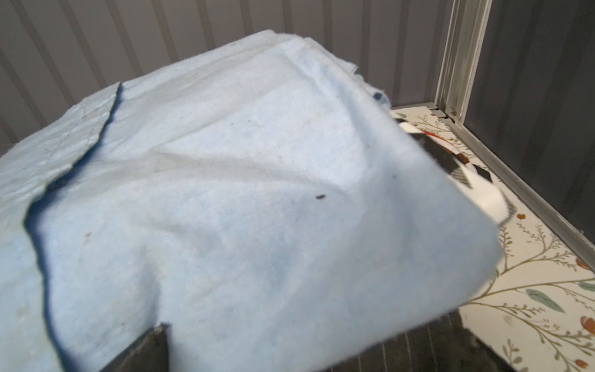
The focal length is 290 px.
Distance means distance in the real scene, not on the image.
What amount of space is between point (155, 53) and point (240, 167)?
393mm

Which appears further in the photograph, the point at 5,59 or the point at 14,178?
the point at 5,59

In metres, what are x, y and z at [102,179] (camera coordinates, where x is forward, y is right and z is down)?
(0.130, -0.084, -0.003)

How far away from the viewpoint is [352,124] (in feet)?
0.367

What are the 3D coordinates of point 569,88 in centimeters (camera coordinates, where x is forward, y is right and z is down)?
(29.5, 29.1, -9.7)

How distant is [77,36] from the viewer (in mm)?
406

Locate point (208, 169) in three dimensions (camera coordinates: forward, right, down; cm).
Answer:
(11.7, -3.5, -0.6)

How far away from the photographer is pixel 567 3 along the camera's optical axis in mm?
284

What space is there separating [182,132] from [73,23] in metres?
0.391

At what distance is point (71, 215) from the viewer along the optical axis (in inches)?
4.53

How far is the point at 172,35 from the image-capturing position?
0.412 m

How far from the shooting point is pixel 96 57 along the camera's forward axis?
42.2cm

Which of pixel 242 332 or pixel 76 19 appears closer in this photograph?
pixel 242 332

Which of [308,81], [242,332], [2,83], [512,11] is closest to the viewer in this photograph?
[242,332]

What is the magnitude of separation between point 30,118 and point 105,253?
20.16 inches

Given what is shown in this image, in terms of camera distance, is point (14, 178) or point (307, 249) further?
point (14, 178)

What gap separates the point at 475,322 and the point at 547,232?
12.0 cm

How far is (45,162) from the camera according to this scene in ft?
0.516

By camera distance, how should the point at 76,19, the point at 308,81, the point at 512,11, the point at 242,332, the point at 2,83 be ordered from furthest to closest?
the point at 2,83
the point at 76,19
the point at 512,11
the point at 308,81
the point at 242,332

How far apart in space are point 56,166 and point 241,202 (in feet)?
0.351

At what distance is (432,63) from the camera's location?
0.457m

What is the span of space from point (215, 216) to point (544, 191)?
0.410 metres

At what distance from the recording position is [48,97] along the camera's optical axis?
0.449m
